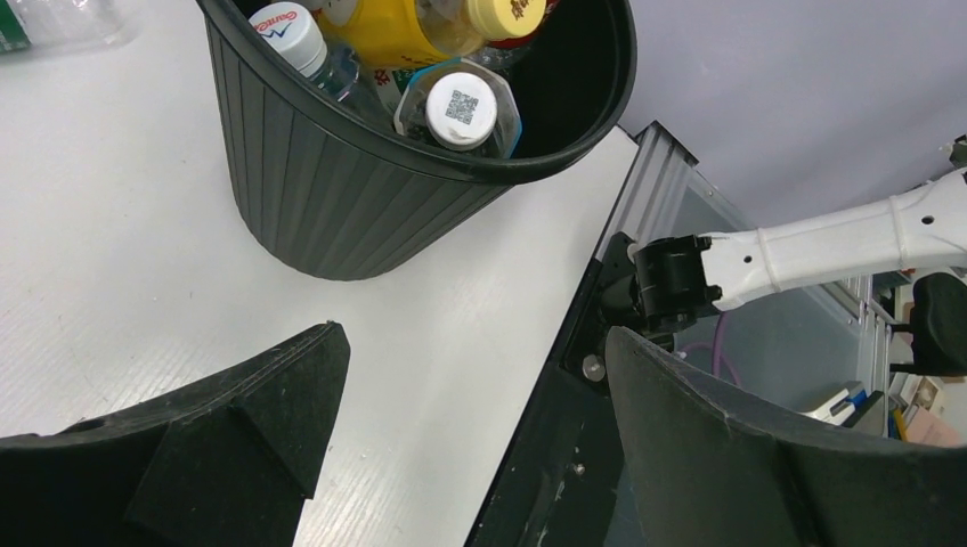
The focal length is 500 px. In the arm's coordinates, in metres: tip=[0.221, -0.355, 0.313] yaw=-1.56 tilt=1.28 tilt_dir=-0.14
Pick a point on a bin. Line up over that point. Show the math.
Bin: pixel (342, 194)
Spot straight below the gripper: (320, 412)
Error right in the image ≈ -0.030 m (measured parallel to the ground, though from here the point appears right of the landing spot)
Error up in the image ≈ 0.094 m
Image right, in the arm's axes = (cos(yaw), sin(yaw)) = (cos(-1.56), sin(-1.56)) = (0.011, -1.000)
Image up, in the arm's axes = (-sin(yaw), cos(yaw)) = (1.000, 0.011)
Move = error right × image right + error up × image up = -0.030 × (0.011, -1.000) + 0.094 × (1.000, 0.011) = (0.094, 0.031) m
Target = tip + move = (0.221, -0.355) + (0.094, 0.031) = (0.315, -0.324) m
Length of the move = √(0.094² + 0.031²) = 0.099 m
Lined up to begin with (within 0.02 m)? 0.099 ≥ 0.02, so no
